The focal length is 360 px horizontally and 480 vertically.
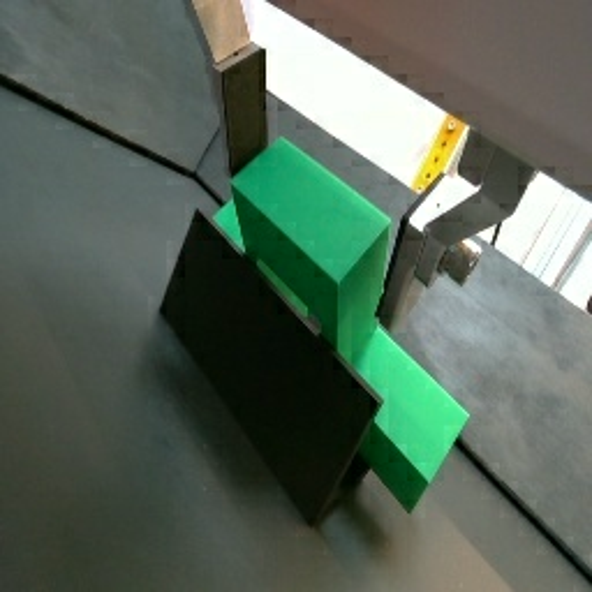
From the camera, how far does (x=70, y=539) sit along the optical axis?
9.2 centimetres

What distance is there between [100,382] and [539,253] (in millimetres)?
518

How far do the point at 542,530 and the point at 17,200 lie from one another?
41.4 centimetres

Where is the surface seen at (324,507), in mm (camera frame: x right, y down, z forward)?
(14, 63, 146)

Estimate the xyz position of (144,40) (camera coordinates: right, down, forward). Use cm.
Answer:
(-18.5, -24.8, 45.9)

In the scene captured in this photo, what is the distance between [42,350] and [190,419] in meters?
0.058

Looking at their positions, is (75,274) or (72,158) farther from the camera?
(72,158)

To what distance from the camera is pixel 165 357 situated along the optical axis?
0.174 metres

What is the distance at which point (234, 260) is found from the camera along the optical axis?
0.573 ft

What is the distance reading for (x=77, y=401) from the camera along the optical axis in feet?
0.409

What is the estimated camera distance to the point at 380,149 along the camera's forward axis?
24.71 inches

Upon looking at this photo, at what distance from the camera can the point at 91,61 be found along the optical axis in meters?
0.396

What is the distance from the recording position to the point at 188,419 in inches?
5.94

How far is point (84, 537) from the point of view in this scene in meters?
0.094

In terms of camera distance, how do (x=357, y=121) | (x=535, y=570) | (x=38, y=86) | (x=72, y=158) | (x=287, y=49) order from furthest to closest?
1. (x=287, y=49)
2. (x=357, y=121)
3. (x=38, y=86)
4. (x=72, y=158)
5. (x=535, y=570)

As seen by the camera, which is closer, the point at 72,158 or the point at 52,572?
the point at 52,572

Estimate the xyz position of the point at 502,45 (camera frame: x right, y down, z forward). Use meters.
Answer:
(0.033, -0.029, 0.055)

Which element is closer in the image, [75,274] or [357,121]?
[75,274]

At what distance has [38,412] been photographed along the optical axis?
11.3cm

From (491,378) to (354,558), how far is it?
0.882 feet

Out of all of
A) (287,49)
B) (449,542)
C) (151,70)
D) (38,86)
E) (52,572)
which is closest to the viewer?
(52,572)

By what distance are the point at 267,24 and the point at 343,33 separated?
77.9 centimetres

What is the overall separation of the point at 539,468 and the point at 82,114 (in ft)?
1.686
